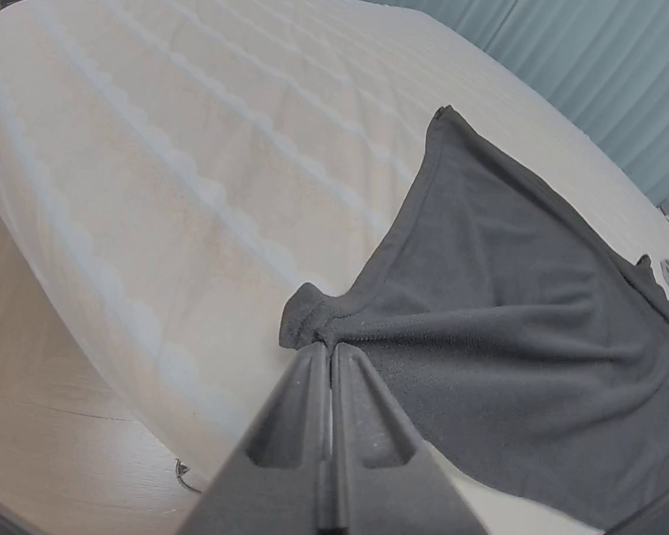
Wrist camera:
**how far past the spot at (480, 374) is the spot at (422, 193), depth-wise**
3.3 inches

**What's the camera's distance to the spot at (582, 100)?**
41.9 inches

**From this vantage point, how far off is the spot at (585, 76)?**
38.9 inches

